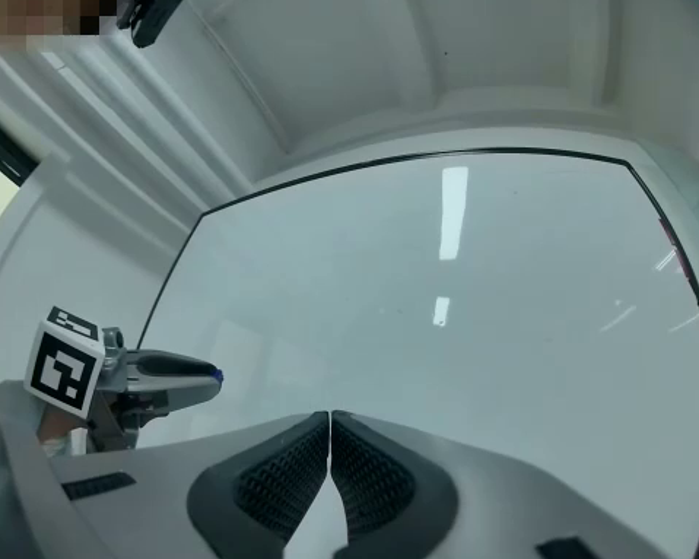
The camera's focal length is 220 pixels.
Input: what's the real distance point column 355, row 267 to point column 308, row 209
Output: 20.6 cm
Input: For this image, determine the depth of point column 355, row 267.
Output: 33.5 cm
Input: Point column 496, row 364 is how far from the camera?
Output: 20.6 cm
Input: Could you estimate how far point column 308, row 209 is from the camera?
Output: 46.1 cm
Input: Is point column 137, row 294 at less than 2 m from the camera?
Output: yep
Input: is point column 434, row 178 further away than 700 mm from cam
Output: nope
